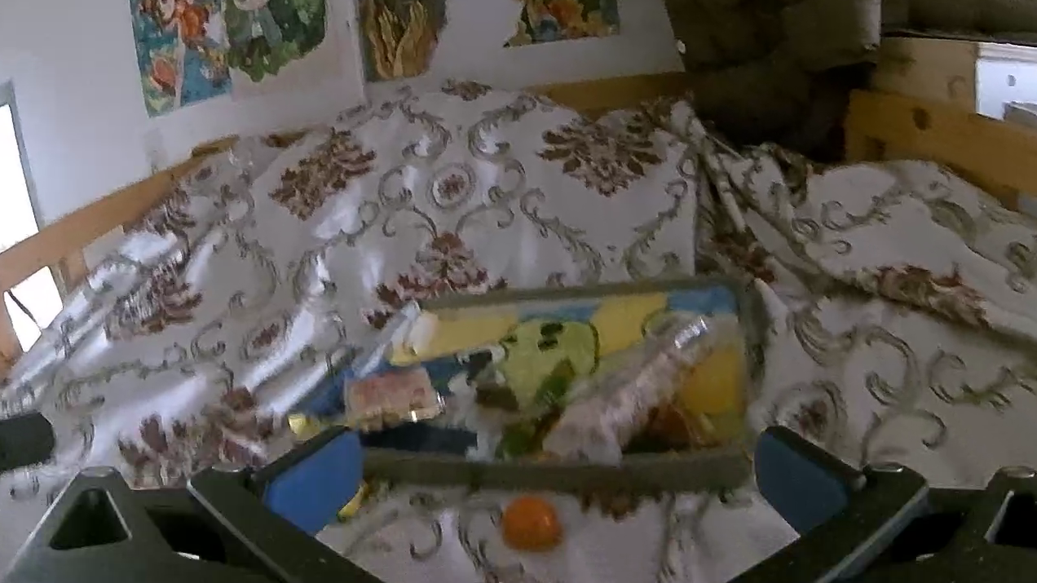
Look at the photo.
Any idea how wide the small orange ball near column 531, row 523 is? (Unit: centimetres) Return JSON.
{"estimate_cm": 3.8}
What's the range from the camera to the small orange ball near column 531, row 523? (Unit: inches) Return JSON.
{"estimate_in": 14.1}
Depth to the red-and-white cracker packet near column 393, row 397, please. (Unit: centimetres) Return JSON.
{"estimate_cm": 47.8}
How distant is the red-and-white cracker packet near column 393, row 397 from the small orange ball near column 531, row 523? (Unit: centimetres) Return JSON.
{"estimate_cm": 17.7}
